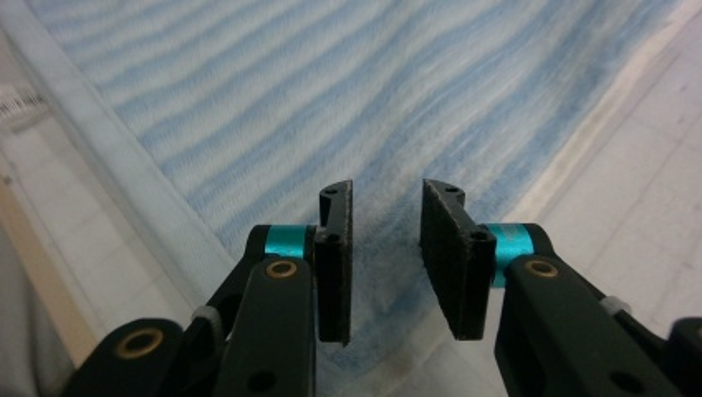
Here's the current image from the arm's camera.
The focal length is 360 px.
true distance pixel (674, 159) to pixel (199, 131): 18.3 cm
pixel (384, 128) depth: 14.3 cm
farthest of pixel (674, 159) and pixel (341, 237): pixel (674, 159)
